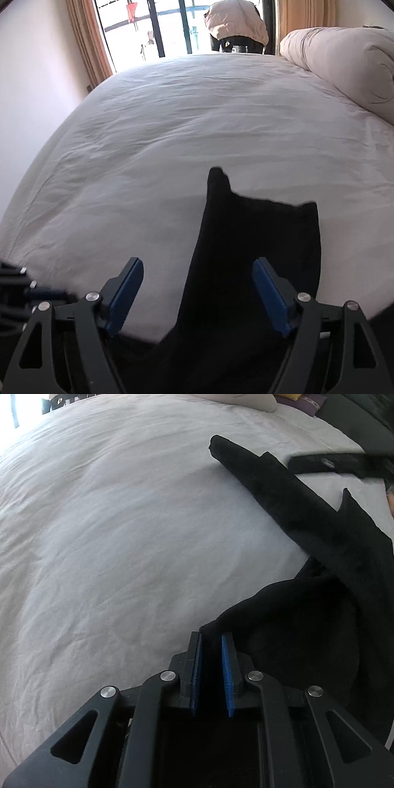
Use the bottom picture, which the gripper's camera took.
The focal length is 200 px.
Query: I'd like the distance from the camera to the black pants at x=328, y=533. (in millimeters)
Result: 199 millimeters
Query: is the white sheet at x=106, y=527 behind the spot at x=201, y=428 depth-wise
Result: No
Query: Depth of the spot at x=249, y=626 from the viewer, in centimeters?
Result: 13.8 centimeters
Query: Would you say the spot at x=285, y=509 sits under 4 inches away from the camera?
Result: No
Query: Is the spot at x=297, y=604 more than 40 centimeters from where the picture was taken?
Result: No
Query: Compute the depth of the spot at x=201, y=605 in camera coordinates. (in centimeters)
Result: 16.0 centimeters
